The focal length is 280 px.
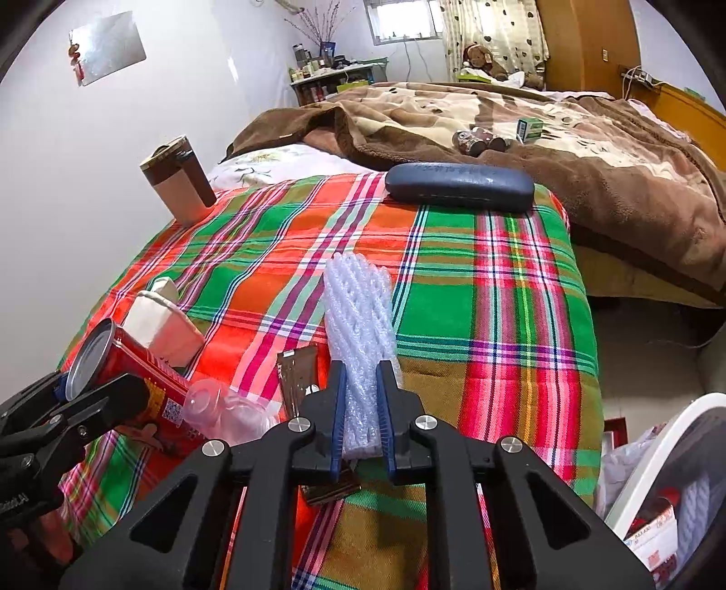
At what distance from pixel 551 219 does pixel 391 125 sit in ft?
1.850

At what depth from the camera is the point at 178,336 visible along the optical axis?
16.5 centimetres

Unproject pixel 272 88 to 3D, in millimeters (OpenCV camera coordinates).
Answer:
(-630, -1607, 1592)

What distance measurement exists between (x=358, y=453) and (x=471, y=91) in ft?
4.876

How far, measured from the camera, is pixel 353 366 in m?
0.124

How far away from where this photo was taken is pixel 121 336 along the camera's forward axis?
9.0 centimetres

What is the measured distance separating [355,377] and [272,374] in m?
0.066

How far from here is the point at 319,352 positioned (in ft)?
0.538

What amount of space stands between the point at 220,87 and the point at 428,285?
184.9 centimetres

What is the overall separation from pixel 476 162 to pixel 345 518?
1.766 ft

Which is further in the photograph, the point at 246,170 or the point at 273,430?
the point at 246,170

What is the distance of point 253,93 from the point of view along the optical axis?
1437 millimetres

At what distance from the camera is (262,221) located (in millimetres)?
301

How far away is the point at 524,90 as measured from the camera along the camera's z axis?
1020 millimetres

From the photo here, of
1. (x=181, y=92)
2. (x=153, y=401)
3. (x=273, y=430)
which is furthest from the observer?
(x=181, y=92)

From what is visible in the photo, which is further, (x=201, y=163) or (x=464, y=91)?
(x=201, y=163)

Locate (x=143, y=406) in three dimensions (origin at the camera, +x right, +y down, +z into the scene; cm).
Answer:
(-9.6, 4.7, 9.3)

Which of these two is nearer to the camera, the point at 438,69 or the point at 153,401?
the point at 153,401

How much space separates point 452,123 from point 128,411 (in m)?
0.806

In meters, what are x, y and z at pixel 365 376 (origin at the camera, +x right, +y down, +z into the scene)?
(0.004, 0.033, 0.120)

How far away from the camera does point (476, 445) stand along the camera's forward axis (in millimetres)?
70

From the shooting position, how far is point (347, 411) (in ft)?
0.361

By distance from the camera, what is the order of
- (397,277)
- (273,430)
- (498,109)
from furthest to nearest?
(498,109) > (397,277) > (273,430)
